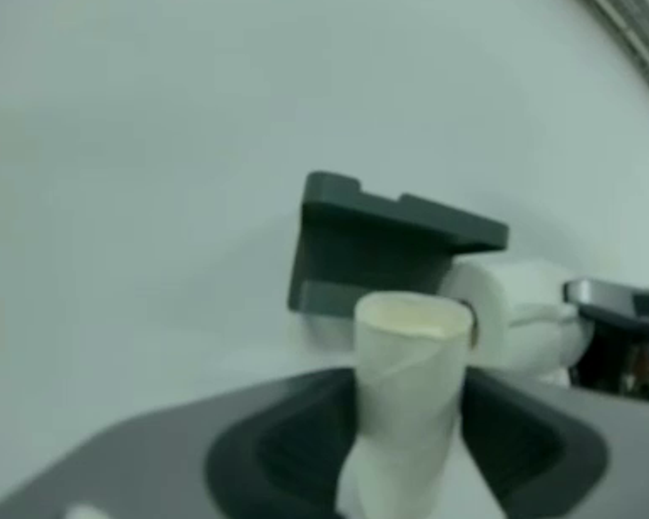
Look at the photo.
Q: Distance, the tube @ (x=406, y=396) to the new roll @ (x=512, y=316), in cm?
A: around 10.2 centimeters
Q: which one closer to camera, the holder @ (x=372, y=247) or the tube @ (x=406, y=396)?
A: the tube
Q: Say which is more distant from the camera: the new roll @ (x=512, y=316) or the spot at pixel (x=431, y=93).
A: the spot at pixel (x=431, y=93)
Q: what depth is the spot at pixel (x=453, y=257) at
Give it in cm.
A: around 25.4 centimeters
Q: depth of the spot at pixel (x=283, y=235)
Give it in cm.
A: around 23.9 centimeters
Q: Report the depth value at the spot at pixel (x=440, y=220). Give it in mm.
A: around 160 millimeters
